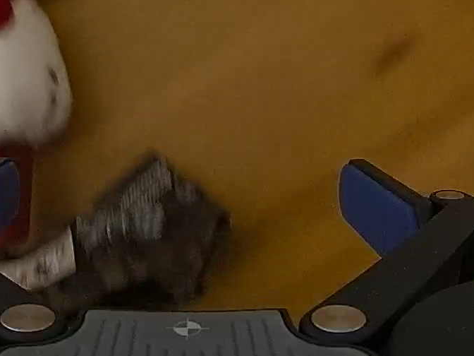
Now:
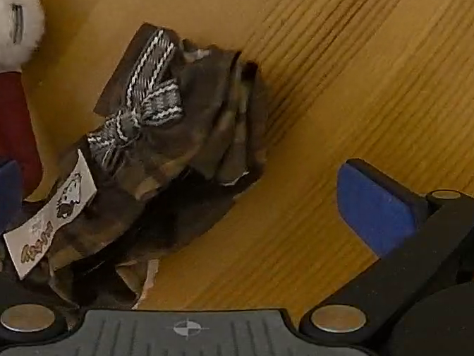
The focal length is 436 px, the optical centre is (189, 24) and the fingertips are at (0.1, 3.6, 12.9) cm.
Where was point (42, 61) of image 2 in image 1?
[59, 145]
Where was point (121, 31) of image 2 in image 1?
[129, 142]
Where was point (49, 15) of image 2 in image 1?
[77, 109]
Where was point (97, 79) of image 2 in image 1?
[101, 175]
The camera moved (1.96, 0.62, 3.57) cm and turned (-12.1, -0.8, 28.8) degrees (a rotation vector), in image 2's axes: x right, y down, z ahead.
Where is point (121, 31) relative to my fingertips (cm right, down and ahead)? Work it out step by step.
Match in image 1: (129, 142)
Lens distortion: small
Corrected for the turn = (129, 142) rotated by (12.1, 0.8, -28.8) degrees = (177, 63)
Parallax in x = 177 - 121 = 56 px
Pixels from centre = 177 - 189 = -12 px
Depth = (focal length · move right - pixels from centre · move ahead) / parallax = (436 · 1.96 - (-12) · 3.57) / 56 = (854.56 - (-42.84)) / 56 = 897.4 / 56 = 16.0 cm
Right of the camera = (x - centre x) · depth / focal length = (121 - 189) · 16.0 / 436 = -2.5 cm
Down from the camera = (y - centre y) · depth / focal length = (31 - 24) · 16.0 / 436 = 0.3 cm
From the fingertips = (right, down, depth) - fingertips = (-2.5, 0.3, 16.0) - (0.1, 3.6, 12.9) = (-2.6, -3.3, 3.1) cm
Between the fingers? no
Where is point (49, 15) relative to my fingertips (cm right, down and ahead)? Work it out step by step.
Match in image 1: (77, 109)
Lens distortion: small
Corrected for the turn = (77, 109) rotated by (12.1, 0.8, -28.8) degrees = (117, 60)
Parallax in x = 117 - 49 = 68 px
Pixels from centre = 117 - 189 = -72 px
Depth = (focal length · move right - pixels from centre · move ahead) / parallax = (436 · 1.96 - (-72) · 3.57) / 68 = (854.56 - (-257.04)) / 68 = 1111.6 / 68 = 16.3 cm
Right of the camera ≈ -5.4 cm
Down from the camera ≈ -0.3 cm
From the fingertips = (right, down, depth) - fingertips = (-5.4, -0.3, 16.3) - (0.1, 3.6, 12.9) = (-5.5, -3.9, 3.4) cm
Between the fingers? no
